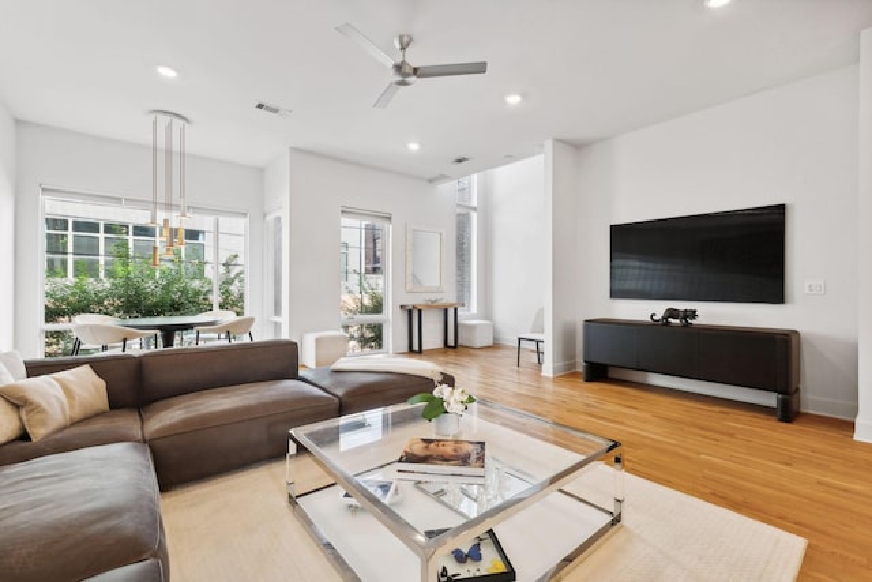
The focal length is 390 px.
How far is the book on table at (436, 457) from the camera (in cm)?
160.1
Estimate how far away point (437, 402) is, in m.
1.917
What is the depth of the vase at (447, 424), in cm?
196.7
